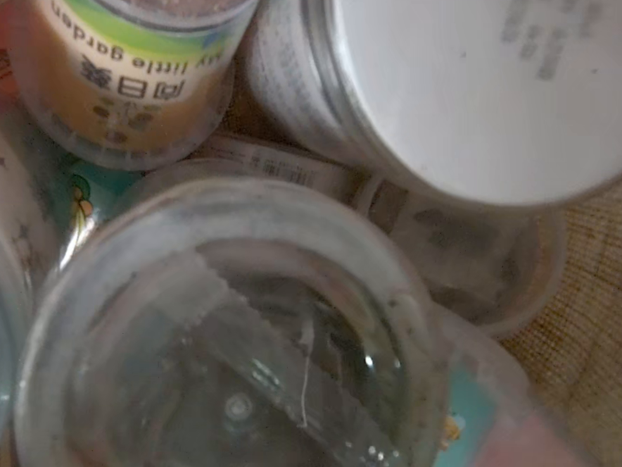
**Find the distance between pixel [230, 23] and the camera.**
Roughly 10.1 cm from the viewpoint.

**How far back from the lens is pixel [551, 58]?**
Its depth is about 9.1 cm.

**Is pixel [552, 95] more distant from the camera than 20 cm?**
No

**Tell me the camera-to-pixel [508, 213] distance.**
Roughly 9.3 cm.

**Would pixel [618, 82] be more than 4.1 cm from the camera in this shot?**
Yes

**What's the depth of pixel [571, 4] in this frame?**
Roughly 9.0 cm from the viewpoint.

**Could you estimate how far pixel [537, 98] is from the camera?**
It's about 9.1 cm away.

